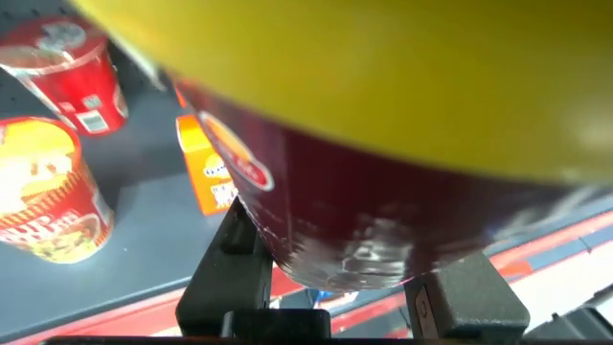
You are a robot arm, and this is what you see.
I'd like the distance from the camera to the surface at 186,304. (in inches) Maybe 2.8 in.
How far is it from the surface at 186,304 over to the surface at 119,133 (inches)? It's about 14.5 in.
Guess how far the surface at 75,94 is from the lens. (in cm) Maybe 31.0 cm.
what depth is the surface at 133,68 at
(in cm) It's 40.6 cm away.
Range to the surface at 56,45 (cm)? Somewhere near 29.6 cm.
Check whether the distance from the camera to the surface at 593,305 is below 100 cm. Yes
